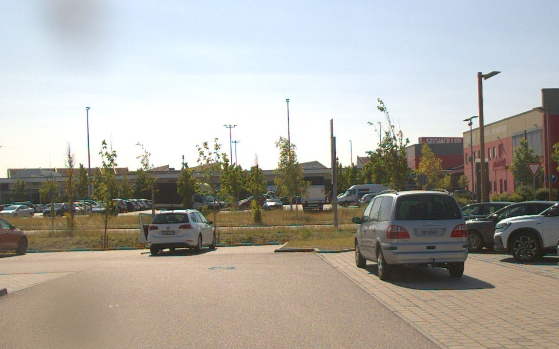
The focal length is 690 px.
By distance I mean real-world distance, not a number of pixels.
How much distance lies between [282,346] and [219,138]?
25655 mm

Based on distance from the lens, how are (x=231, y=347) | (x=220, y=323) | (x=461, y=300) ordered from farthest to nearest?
1. (x=461, y=300)
2. (x=220, y=323)
3. (x=231, y=347)

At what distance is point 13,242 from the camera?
26.7 m

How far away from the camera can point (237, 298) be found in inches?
440

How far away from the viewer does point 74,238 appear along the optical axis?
37082mm

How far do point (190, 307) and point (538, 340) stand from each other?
497cm

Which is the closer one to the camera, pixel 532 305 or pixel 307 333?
pixel 307 333

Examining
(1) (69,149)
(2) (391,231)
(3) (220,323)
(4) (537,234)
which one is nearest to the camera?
(3) (220,323)

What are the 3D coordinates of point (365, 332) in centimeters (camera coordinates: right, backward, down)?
(103, -819, 182)

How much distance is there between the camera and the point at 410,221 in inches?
525

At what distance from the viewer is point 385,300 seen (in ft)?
35.9

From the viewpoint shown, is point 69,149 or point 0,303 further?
point 69,149

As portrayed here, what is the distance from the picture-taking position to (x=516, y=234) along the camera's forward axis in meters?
17.0

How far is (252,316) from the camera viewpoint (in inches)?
369

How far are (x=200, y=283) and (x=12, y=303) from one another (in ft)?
12.1

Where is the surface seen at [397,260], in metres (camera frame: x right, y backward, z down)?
(2.28, -13.23, 1.59)

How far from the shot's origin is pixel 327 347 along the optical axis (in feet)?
24.1

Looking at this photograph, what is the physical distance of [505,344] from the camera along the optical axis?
7.31 meters

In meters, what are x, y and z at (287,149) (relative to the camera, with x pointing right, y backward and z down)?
(0.72, -61.88, -2.12)

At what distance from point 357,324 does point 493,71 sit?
63.3 feet

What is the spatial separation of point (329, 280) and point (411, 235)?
1899mm

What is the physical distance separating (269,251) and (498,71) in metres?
10.9

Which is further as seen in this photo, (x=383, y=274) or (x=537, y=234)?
(x=537, y=234)
